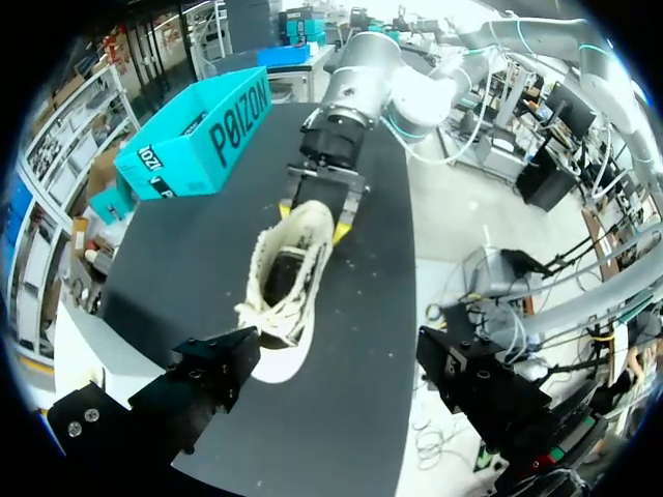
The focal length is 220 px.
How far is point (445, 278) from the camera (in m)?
1.04
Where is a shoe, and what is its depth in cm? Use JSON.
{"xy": [293, 251], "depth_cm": 25.7}
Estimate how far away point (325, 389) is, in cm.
25.6
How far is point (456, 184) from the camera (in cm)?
146.6
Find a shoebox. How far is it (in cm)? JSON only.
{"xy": [188, 149], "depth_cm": 28.5}
